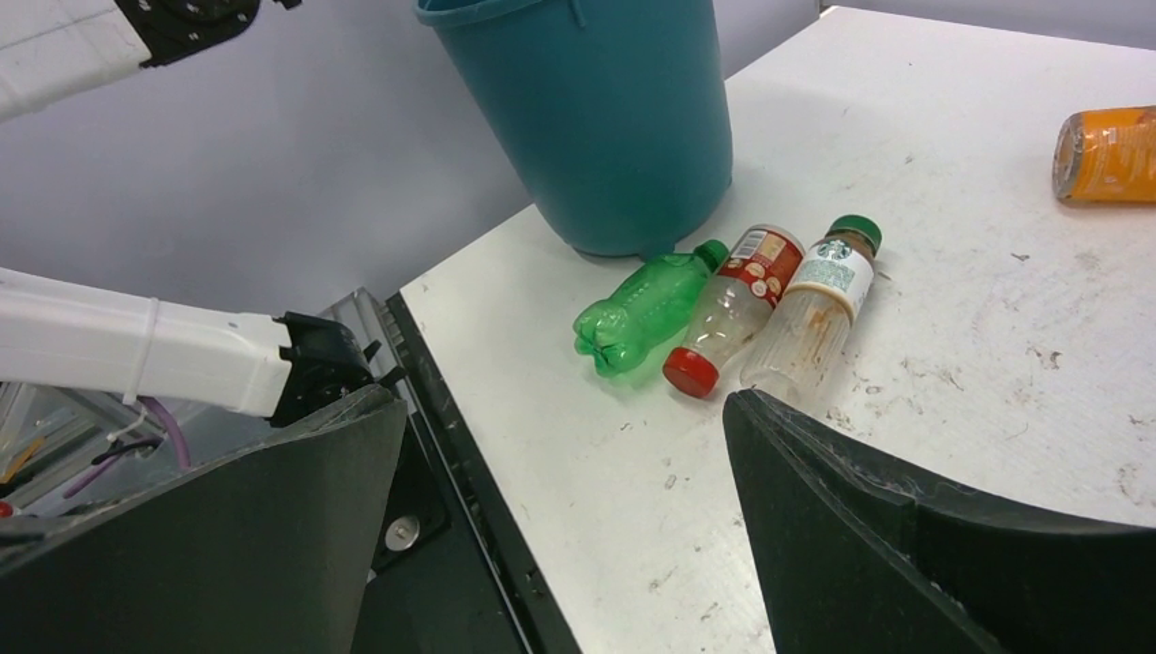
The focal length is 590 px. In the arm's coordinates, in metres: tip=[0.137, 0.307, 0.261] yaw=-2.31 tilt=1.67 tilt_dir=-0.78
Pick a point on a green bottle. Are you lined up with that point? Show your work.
Green bottle: pixel (641, 307)
Where the gripper would land, going straight down: below the image
Gap right in the image ≈ -0.017 m
Gap up in the image ≈ 0.252 m
Image right, in the arm's axes = (cos(yaw), sin(yaw)) = (cos(-2.31), sin(-2.31)) = (-0.674, -0.739)
Image up, in the arm's axes = (-sin(yaw), cos(yaw)) = (0.739, -0.674)
Move = gap right × image right + gap up × image up = -0.017 × (-0.674, -0.739) + 0.252 × (0.739, -0.674) = (0.198, -0.157) m
Target = tip + move = (0.137, 0.307) + (0.198, -0.157) = (0.335, 0.150) m
Length of the move = √(0.198² + (-0.157)²) = 0.253 m
Lined up (within 0.02 m)? 0.253 ≥ 0.02, so no
